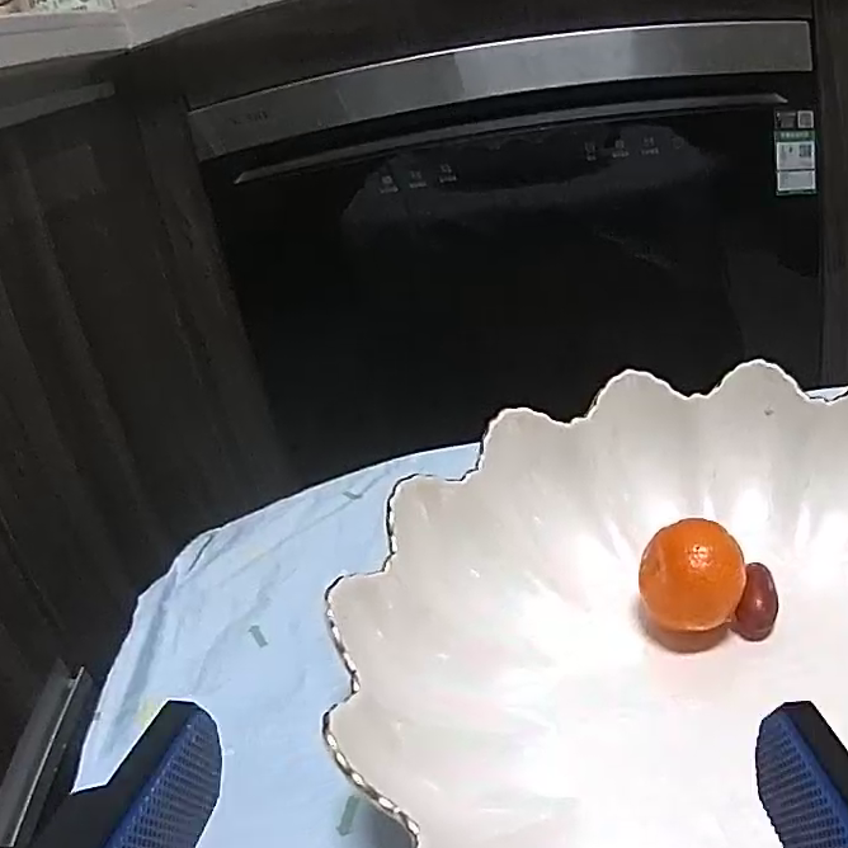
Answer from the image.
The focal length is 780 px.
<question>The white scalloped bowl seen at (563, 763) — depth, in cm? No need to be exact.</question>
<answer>27 centimetres.</answer>
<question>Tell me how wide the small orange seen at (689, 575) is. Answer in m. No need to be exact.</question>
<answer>0.04 metres.</answer>
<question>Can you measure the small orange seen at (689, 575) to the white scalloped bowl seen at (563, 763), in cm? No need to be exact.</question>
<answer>8 centimetres.</answer>
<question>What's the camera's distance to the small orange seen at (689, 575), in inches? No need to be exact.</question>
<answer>11 inches.</answer>
